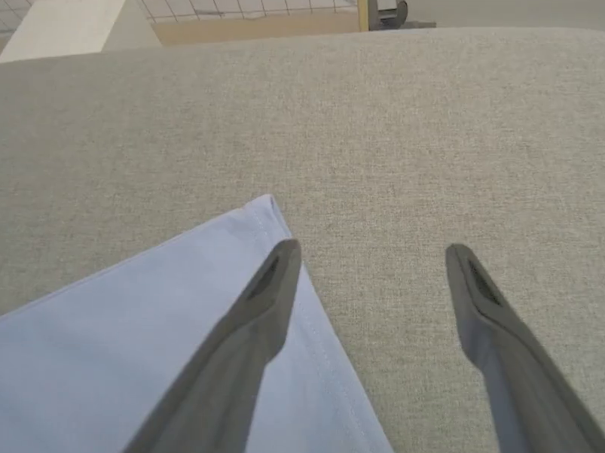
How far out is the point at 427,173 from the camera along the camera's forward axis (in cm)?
22.9

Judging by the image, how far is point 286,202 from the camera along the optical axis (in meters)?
0.235

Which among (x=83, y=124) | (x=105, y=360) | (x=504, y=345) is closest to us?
(x=504, y=345)

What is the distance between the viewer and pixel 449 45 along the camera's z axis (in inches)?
11.45

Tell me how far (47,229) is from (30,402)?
10.2cm

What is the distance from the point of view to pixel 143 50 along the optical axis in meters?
0.345

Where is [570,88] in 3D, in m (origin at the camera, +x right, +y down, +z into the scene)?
(0.201, -0.104, 0.249)

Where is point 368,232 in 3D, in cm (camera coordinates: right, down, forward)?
(3.9, 0.4, 21.7)

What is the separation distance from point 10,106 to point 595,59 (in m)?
0.475

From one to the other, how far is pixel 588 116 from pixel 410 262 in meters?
0.176

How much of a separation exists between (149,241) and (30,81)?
0.217 meters

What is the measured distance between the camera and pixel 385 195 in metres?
0.226

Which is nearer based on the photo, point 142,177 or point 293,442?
point 293,442

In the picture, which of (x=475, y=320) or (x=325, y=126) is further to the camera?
(x=325, y=126)

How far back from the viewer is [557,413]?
0.054m

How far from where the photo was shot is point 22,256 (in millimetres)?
249

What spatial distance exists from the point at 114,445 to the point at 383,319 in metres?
0.143

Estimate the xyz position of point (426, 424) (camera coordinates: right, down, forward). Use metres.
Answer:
(0.059, 0.095, 0.172)

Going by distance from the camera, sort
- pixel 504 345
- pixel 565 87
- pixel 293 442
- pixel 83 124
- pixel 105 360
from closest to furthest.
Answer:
pixel 504 345 → pixel 293 442 → pixel 105 360 → pixel 565 87 → pixel 83 124

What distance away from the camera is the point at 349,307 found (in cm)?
19.9

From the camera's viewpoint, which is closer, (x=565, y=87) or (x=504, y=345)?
(x=504, y=345)

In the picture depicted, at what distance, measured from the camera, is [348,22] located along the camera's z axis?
2.548 ft

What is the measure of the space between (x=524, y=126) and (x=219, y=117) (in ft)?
0.710
